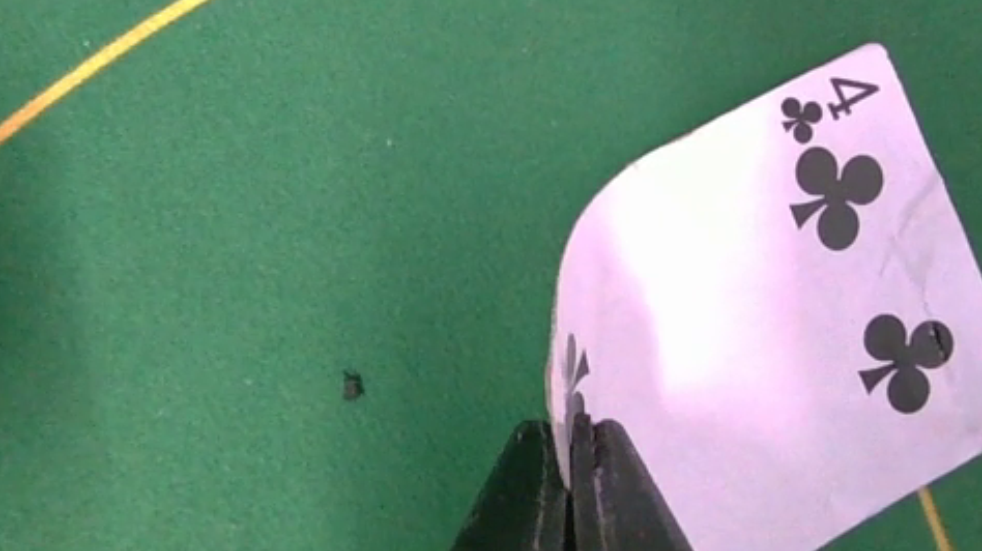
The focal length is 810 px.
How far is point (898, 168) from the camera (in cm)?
11.5
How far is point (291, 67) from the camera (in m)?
0.101
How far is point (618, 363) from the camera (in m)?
0.105
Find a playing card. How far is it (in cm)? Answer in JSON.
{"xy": [773, 303], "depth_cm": 11.0}
